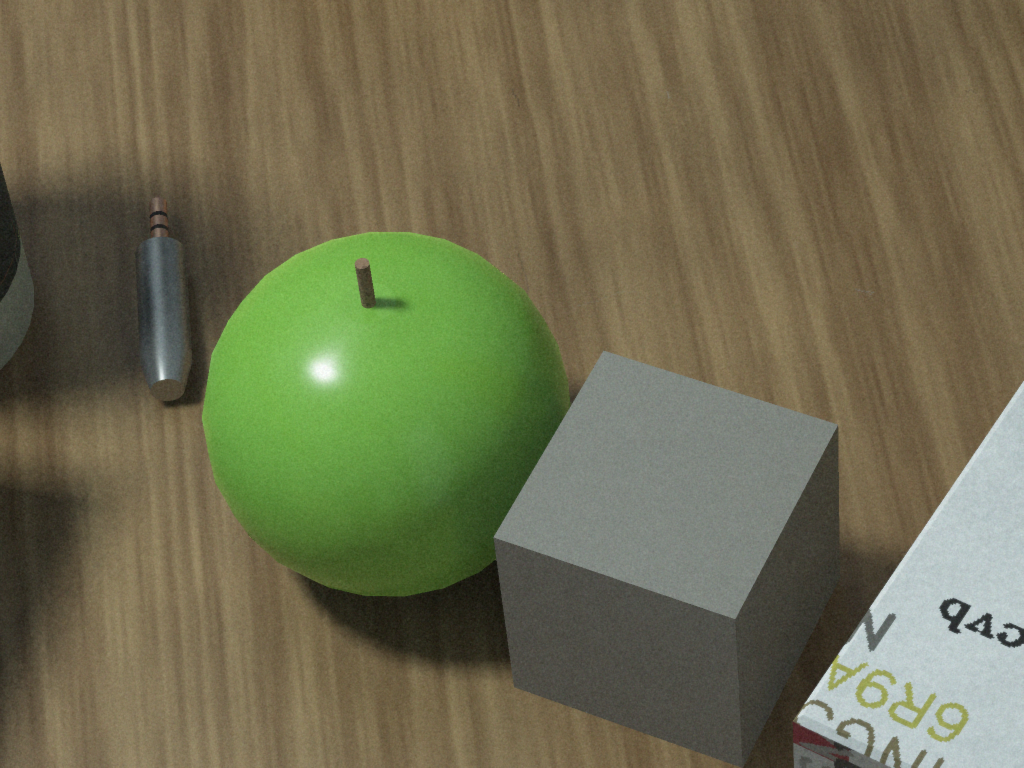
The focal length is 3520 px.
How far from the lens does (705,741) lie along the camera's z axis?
1.979ft

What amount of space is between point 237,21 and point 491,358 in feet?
0.525

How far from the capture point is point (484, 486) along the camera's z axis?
0.598 m

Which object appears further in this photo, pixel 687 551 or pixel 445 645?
pixel 445 645

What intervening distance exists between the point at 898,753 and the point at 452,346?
9.49 inches

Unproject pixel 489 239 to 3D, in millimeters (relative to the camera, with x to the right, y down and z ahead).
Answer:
(-4, -28, 687)

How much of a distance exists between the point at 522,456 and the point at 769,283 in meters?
0.092

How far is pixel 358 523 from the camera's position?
59.6cm

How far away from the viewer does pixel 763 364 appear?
0.661 metres

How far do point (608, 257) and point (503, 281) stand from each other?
71 mm

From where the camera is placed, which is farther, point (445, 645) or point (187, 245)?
point (187, 245)

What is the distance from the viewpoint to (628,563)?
580 mm

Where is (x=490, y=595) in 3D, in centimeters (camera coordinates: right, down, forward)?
(-0.4, 3.8, 63.2)

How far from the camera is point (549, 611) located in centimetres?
59.5

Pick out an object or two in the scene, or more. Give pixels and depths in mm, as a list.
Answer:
- plug (163,308): 669 mm

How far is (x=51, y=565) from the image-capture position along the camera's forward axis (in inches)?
25.36

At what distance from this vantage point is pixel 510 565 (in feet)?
1.934

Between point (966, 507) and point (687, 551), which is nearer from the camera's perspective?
point (966, 507)
